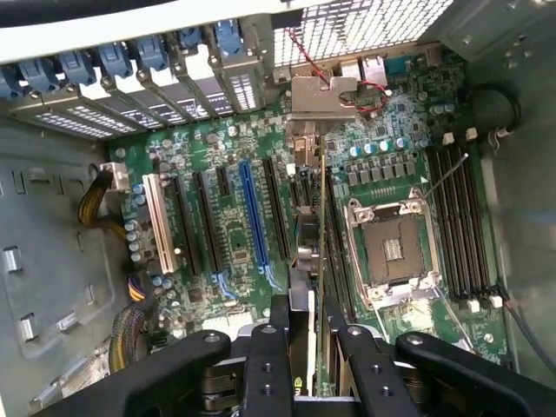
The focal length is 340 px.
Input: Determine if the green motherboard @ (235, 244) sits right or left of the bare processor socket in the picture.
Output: Left.
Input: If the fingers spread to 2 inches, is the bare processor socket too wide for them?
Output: Yes.
